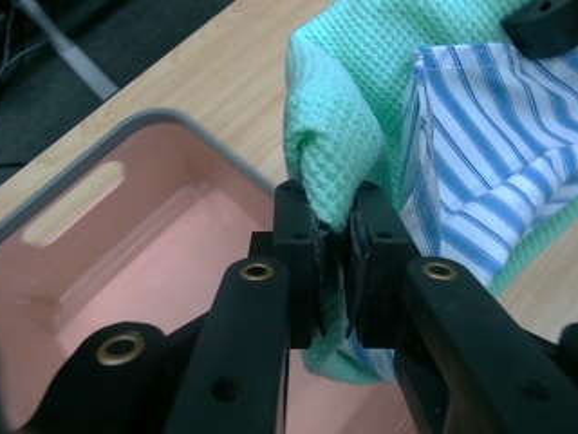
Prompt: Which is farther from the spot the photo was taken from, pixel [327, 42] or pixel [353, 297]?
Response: pixel [327, 42]

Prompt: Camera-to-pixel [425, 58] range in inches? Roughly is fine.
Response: 4

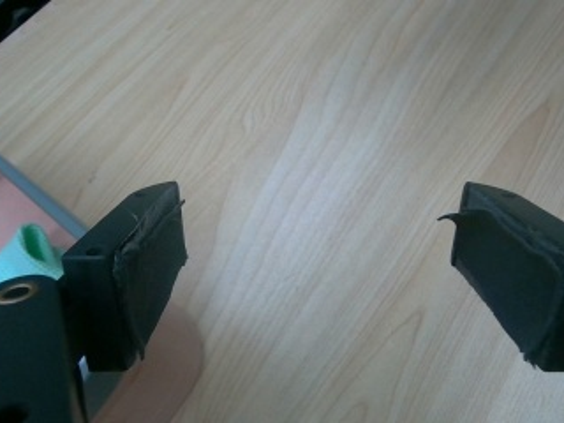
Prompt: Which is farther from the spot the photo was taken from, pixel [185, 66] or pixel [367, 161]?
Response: pixel [185, 66]

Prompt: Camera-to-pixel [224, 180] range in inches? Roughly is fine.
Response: 10

